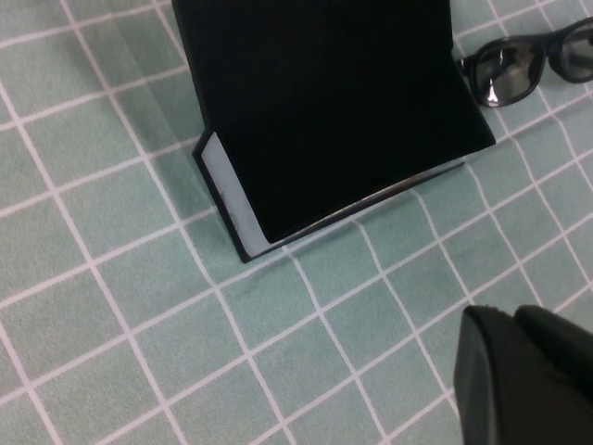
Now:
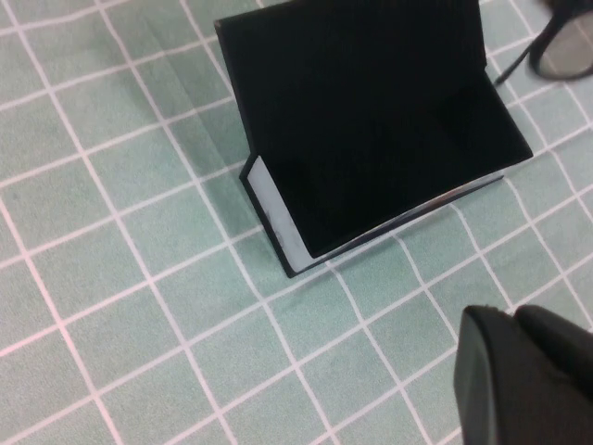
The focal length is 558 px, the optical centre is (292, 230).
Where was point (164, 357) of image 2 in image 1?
[106, 346]
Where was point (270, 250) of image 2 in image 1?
[223, 233]
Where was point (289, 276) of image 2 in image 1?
[244, 261]
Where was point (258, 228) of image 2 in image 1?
[212, 210]
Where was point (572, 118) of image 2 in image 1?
[533, 106]
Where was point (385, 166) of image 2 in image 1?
[348, 148]
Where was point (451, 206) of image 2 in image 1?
[412, 191]
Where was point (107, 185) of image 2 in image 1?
[45, 158]
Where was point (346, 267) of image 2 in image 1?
[303, 252]
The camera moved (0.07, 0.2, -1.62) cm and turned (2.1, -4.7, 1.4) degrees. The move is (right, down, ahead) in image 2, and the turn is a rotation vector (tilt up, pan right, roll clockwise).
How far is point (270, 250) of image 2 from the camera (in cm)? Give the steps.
In image 1: (223, 233)
Lens distortion: small
With the camera's turn undone = (223, 233) rotated by (-2.1, 4.7, -1.4) degrees = (269, 255)
Parallax in y = 255 - 250 = 5 px, too small to triangulate
Depth: about 32.0 cm
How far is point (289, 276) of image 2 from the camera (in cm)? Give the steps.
In image 1: (244, 261)
Lens distortion: small
With the camera's turn undone = (244, 261) rotated by (-2.1, 4.7, -1.4) degrees = (291, 282)
Parallax in y = 282 - 276 = 6 px, too small to triangulate
Depth: about 31.7 cm
